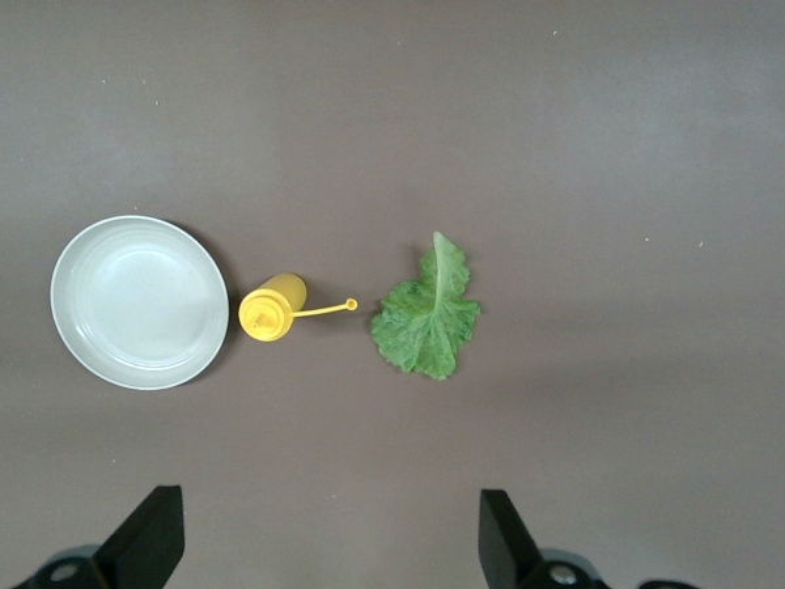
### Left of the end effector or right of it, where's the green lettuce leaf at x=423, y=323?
right

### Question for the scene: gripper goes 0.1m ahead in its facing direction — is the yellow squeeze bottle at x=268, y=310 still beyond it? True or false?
true

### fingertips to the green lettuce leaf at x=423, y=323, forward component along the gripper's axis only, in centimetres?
41.6cm

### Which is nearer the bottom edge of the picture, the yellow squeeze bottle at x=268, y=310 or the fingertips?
the fingertips

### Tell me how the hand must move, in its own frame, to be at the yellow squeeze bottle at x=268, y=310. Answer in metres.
left by 0.073m, up by 0.033m, forward by 0.278m

